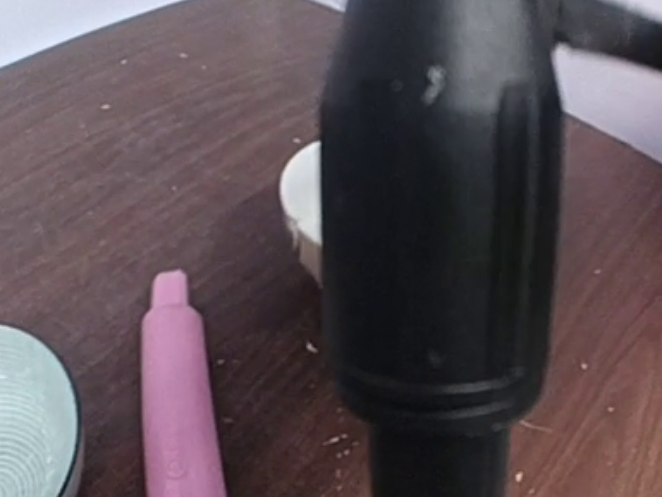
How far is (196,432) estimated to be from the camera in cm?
23.5

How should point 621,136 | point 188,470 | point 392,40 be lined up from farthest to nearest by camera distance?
point 621,136 → point 188,470 → point 392,40

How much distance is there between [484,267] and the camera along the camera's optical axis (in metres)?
0.05

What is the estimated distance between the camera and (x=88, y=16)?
597 mm

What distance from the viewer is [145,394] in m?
0.25

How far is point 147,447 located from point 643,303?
1.045 feet

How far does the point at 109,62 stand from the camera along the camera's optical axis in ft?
1.73

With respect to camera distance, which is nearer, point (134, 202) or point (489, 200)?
point (489, 200)

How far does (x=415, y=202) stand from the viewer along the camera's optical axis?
4.8 cm

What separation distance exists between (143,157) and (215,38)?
8.64 inches

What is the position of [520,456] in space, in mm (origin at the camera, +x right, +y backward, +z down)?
(93, -265, 104)

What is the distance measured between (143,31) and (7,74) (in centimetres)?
15.5

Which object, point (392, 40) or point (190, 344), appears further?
point (190, 344)

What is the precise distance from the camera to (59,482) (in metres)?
0.21

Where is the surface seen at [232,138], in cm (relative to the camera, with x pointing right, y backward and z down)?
(-7.7, -44.3, -8.5)

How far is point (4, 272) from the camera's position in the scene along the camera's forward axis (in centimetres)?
32.6

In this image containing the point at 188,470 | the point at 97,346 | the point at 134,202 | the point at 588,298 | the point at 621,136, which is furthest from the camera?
the point at 621,136

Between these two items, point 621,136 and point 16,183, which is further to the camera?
point 621,136

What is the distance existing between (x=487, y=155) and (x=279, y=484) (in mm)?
236

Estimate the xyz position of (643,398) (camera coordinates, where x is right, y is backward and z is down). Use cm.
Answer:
(18.0, -29.3, 8.7)

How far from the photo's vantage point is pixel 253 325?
31.4cm

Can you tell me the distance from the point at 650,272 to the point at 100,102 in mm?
467

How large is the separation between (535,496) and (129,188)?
1.051 ft
